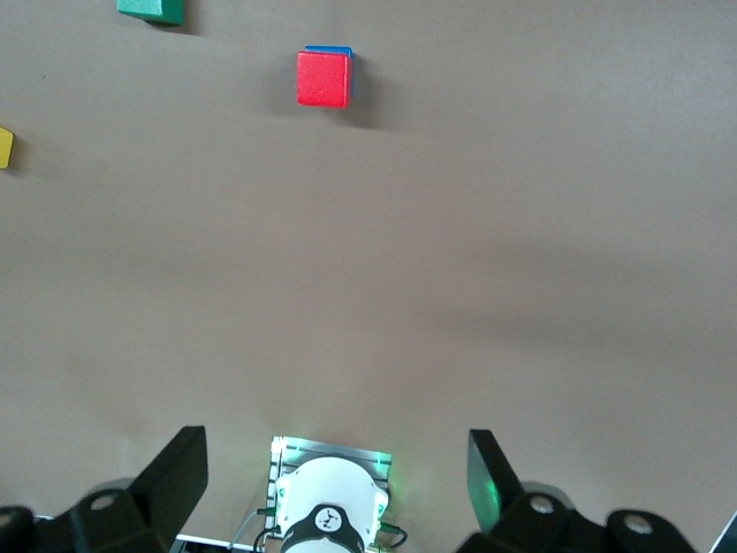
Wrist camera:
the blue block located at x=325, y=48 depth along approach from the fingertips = 35 cm.
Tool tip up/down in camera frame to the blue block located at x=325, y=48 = Up.
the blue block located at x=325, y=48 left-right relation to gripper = Left.
